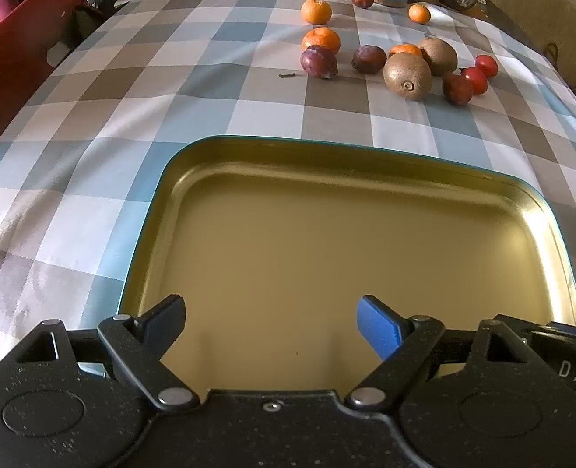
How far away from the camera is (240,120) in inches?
11.03

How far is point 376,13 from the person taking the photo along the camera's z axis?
0.441 m

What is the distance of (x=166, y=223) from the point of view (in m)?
0.211

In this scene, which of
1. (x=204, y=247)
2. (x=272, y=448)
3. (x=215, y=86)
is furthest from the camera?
(x=215, y=86)

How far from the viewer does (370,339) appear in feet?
0.413

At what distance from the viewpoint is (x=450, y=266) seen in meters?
0.216

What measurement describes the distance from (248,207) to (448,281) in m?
0.152

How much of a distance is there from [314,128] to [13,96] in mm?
447

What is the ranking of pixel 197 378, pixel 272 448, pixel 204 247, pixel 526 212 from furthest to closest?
pixel 526 212 > pixel 204 247 > pixel 197 378 > pixel 272 448

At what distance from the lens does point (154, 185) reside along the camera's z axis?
0.239m

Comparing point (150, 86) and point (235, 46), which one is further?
point (235, 46)

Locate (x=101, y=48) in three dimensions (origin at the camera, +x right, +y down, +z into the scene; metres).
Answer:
(-0.266, -0.266, 0.358)

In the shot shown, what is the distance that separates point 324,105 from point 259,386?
0.818 ft

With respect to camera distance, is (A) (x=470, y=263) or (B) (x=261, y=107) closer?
(A) (x=470, y=263)

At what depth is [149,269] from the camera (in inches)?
7.58

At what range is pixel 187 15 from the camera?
0.407 m

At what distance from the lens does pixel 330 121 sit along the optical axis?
0.937ft

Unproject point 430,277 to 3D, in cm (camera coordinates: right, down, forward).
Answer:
(9.9, 3.1, 21.2)

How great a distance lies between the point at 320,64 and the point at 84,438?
339mm

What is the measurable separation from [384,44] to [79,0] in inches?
22.48

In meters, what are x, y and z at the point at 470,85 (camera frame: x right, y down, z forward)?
(0.208, -0.164, 0.299)

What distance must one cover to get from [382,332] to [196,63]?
0.345 meters

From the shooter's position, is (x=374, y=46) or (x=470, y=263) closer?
(x=470, y=263)
